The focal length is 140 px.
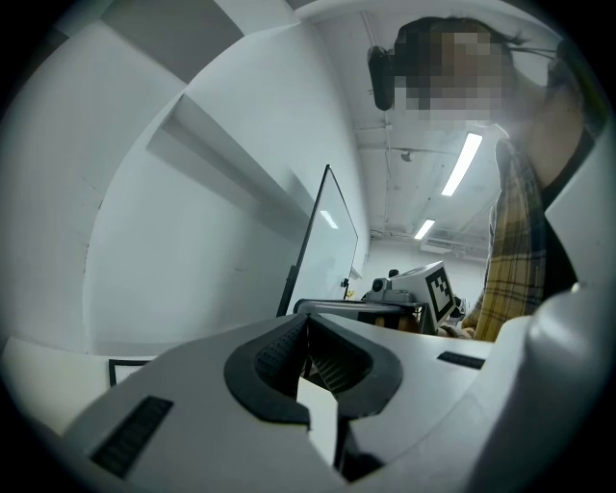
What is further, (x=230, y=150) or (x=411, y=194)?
(x=411, y=194)

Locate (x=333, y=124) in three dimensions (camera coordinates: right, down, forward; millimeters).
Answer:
(233, -1049, 1051)

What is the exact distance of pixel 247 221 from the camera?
0.685 m

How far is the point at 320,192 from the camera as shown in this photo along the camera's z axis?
0.692 m

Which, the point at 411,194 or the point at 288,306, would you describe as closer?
the point at 288,306

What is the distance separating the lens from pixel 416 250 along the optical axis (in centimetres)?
404.0

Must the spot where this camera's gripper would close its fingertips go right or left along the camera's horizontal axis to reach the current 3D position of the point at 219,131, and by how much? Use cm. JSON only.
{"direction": "left", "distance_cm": 28.8}

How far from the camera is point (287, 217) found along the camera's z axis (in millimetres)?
935

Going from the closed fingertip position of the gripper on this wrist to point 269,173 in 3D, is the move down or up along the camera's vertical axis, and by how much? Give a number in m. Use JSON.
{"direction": "up", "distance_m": 0.346}

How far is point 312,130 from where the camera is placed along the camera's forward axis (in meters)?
0.800

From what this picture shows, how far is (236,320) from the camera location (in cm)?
69.6

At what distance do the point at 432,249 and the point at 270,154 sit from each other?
16.986 feet

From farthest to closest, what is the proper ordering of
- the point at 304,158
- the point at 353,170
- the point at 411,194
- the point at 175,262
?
the point at 411,194, the point at 353,170, the point at 304,158, the point at 175,262

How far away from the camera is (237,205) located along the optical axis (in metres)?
0.615

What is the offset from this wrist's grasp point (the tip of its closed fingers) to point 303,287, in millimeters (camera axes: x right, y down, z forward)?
(-23, 149, 559)

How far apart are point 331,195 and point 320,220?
0.620 feet

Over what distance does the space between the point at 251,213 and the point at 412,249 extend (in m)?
5.005

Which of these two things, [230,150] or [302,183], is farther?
[302,183]

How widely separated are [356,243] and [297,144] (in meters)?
1.168

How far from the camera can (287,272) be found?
3.408 feet

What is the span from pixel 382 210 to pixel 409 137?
184.9 centimetres

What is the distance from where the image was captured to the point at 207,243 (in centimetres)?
52.6

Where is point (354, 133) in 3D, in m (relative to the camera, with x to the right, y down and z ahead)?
(0.624, -1.456, 1.581)

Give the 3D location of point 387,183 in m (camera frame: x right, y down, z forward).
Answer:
(1.408, -1.072, 2.249)

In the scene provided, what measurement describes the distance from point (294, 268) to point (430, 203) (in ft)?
10.978

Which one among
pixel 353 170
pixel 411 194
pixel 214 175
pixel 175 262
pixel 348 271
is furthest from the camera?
pixel 411 194

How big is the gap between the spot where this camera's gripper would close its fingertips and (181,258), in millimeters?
576
